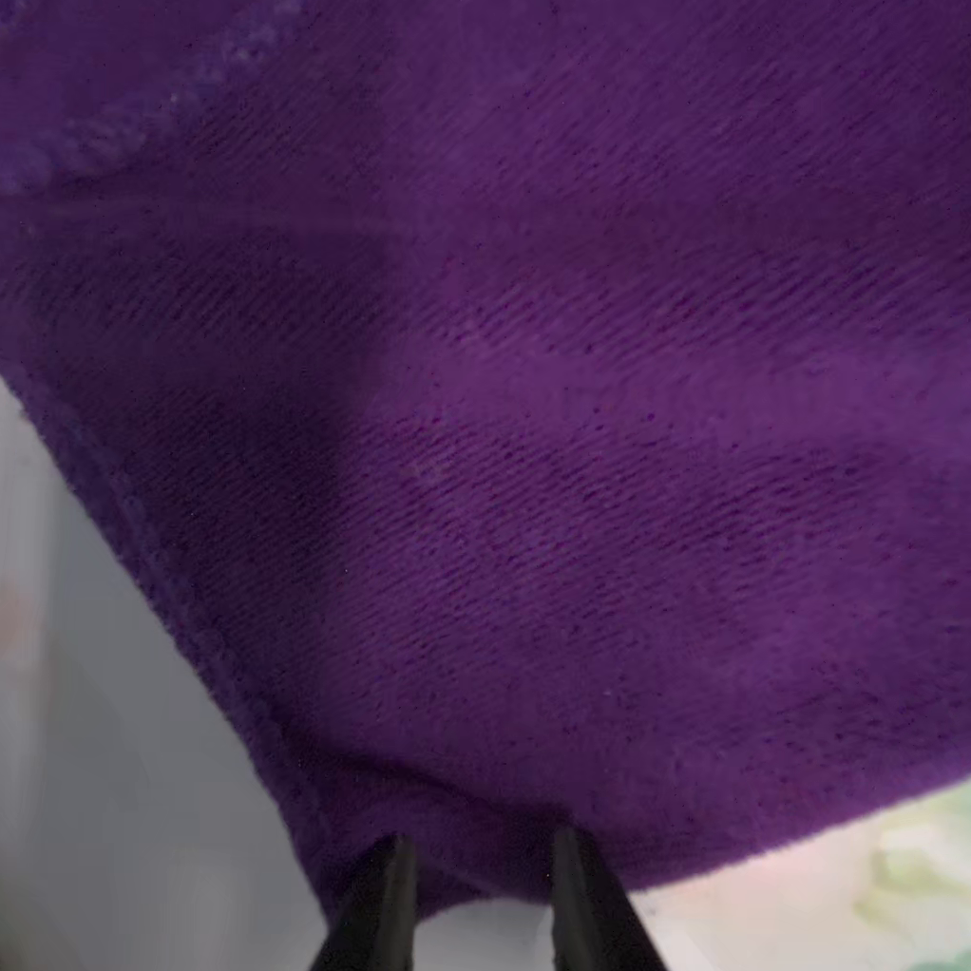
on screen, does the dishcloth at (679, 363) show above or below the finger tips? above
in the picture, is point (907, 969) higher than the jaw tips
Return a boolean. false
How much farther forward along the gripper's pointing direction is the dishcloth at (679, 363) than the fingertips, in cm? 1.3
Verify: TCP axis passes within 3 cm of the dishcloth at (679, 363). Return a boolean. false
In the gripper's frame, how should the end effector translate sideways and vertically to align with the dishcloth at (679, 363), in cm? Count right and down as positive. 2.3, -6.3
